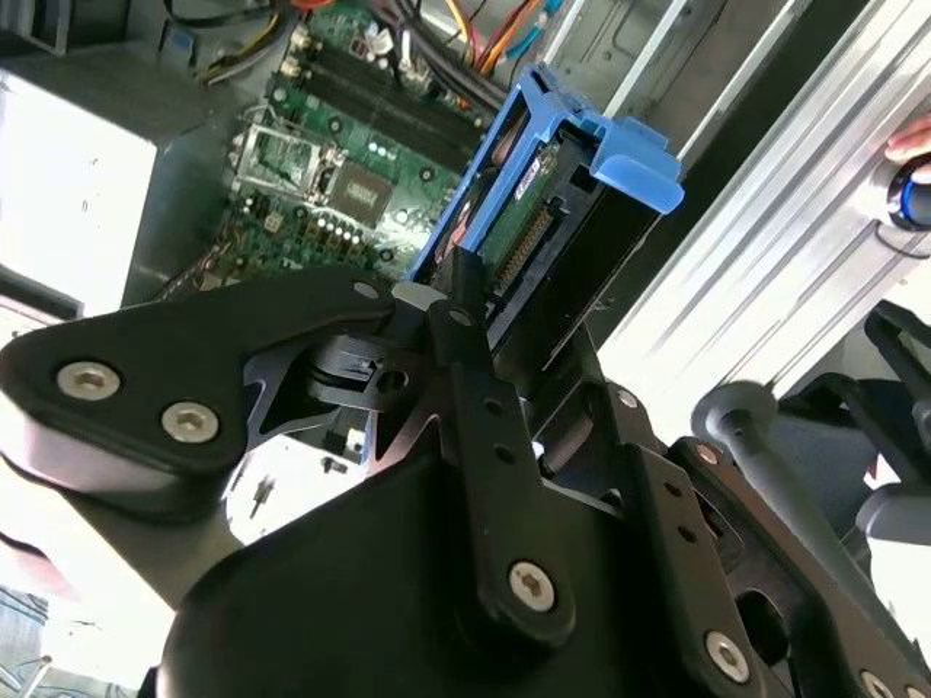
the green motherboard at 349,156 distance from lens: 429mm
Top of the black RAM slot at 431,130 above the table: 18mm
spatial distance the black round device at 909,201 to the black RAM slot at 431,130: 353mm
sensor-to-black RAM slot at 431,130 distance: 413mm
